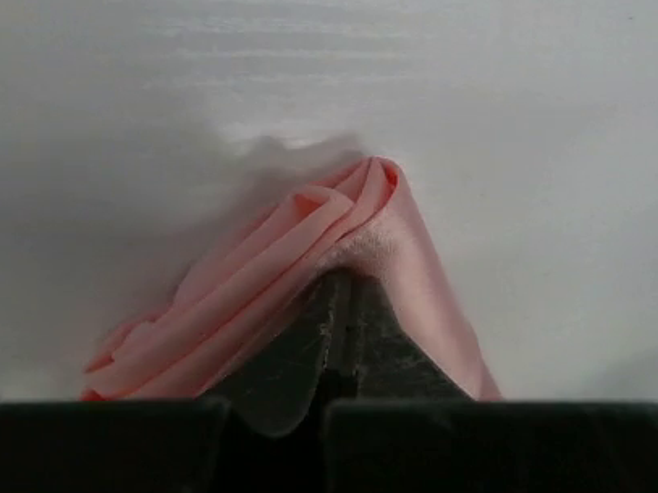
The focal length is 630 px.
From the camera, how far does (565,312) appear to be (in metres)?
0.221

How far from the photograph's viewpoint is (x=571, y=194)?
19.3 centimetres

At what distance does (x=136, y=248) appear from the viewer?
135 mm

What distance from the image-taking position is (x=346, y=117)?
0.143 m

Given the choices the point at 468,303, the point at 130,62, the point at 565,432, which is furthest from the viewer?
the point at 468,303

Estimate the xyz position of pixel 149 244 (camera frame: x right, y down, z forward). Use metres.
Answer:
(-0.037, 0.000, 0.136)

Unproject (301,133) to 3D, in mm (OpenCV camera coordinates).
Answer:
(-6, -25, 140)

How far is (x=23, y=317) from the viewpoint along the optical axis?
0.131 metres

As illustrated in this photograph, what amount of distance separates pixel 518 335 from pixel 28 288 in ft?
0.496

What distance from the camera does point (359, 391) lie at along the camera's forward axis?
0.080m

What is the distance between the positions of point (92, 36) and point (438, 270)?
4.13 inches

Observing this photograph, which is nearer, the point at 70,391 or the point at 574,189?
the point at 70,391

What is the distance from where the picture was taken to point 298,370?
0.089 m

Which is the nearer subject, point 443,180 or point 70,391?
point 70,391

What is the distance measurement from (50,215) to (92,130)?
1.9 centimetres

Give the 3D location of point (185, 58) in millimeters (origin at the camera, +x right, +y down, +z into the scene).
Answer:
(-27, -36, 121)

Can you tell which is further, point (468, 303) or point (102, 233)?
point (468, 303)

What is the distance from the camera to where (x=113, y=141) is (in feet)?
0.402

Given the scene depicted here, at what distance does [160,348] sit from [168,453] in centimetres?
10.6

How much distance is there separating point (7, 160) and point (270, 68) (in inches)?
2.04

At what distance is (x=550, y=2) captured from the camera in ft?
0.507

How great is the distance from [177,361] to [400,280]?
55mm

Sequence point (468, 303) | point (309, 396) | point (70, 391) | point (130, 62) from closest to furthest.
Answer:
point (309, 396) → point (130, 62) → point (70, 391) → point (468, 303)
